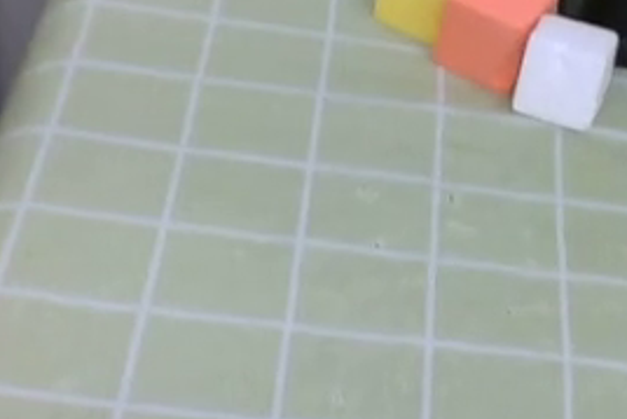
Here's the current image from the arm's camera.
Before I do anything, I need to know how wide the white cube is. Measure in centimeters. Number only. 3.3
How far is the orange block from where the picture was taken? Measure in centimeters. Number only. 55.7
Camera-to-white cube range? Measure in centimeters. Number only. 54.8
